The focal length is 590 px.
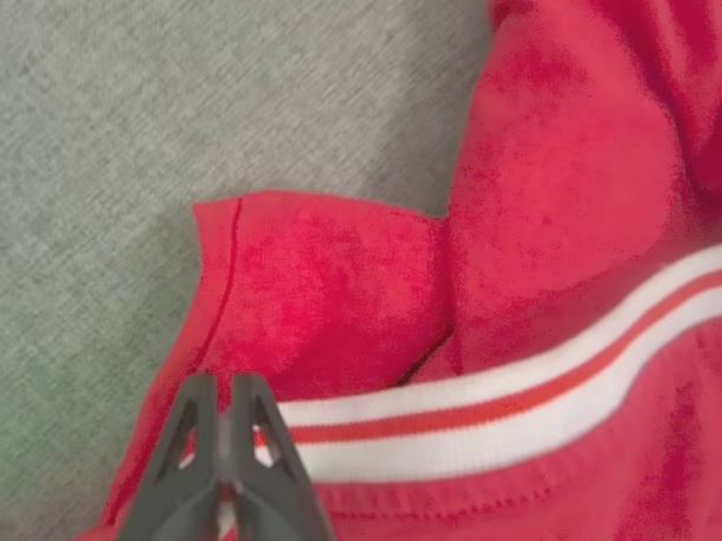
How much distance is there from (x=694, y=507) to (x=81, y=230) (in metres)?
0.153

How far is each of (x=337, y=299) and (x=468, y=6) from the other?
0.303 feet

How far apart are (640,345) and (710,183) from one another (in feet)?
0.203

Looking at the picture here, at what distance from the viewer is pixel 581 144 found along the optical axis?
5.61 inches

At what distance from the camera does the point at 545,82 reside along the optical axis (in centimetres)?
14.4

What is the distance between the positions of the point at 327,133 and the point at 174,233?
0.046m

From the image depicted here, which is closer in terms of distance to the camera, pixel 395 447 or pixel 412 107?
pixel 395 447

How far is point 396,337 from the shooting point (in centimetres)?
13.0

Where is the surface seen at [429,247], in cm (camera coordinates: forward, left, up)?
(13.6, -1.4, 0.5)

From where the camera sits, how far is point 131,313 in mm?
126

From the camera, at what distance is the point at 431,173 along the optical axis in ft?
0.516

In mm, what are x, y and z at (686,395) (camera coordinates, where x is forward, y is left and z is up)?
(147, -72, -28)

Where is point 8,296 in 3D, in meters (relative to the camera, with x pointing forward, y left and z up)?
(0.117, 0.077, -0.006)

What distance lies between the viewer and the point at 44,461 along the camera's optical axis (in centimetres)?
11.6

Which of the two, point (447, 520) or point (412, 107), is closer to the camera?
point (447, 520)

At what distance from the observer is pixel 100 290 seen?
0.407 feet

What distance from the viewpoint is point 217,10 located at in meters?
0.142

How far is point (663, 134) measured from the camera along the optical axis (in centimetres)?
15.4

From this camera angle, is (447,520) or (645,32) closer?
(447,520)

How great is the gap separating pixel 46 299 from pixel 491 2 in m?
0.130
